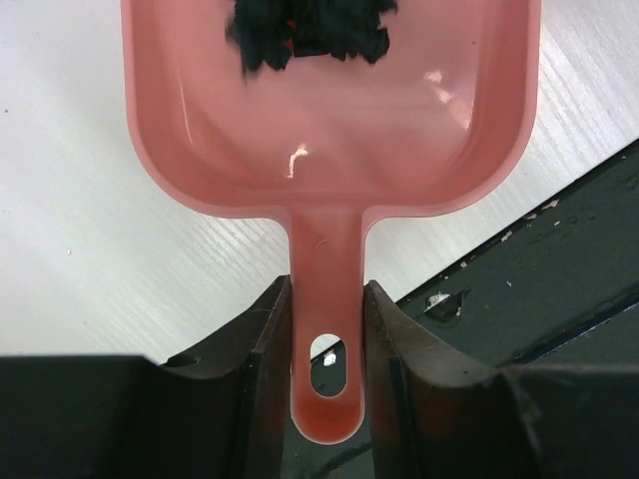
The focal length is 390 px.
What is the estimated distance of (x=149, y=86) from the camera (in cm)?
14.5

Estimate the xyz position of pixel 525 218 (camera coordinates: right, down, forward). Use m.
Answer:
(0.090, -0.010, 0.173)

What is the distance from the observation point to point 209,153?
0.163m

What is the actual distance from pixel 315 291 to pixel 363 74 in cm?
9.0

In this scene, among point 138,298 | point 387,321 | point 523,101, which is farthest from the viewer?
point 138,298

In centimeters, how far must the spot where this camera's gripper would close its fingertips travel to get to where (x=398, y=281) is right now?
5.3

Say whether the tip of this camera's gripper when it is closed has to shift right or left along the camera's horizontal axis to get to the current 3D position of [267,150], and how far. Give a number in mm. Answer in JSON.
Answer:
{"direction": "left", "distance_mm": 25}

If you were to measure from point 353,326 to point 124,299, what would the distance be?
138mm

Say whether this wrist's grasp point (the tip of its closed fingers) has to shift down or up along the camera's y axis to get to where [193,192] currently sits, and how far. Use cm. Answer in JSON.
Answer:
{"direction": "up", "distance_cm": 3.6}

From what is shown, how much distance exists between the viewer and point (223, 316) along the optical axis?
20.5 centimetres

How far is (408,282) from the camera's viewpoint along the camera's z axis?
18.9 centimetres

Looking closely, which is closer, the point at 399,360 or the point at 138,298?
the point at 399,360

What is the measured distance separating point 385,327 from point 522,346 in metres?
0.131

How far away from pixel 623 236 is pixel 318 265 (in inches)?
5.47

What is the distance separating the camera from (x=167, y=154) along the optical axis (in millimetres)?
146

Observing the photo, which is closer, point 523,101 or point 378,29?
point 523,101

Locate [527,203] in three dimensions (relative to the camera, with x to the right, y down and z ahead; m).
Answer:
(0.090, -0.016, 0.171)

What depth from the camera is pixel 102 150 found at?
18.1cm

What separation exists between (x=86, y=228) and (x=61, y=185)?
23mm

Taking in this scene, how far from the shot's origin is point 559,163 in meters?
0.164

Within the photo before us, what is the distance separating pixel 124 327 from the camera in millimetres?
214

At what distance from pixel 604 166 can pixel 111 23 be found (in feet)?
0.709

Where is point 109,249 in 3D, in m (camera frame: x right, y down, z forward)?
(-0.110, 0.005, 0.198)

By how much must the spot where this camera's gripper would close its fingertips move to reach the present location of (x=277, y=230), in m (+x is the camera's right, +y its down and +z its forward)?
(-0.024, -0.024, 0.037)

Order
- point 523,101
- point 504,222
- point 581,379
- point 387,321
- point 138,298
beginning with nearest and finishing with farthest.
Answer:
point 581,379 < point 387,321 < point 523,101 < point 504,222 < point 138,298

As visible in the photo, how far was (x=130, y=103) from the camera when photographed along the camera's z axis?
5.23 inches

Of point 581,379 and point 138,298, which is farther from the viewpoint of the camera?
point 138,298
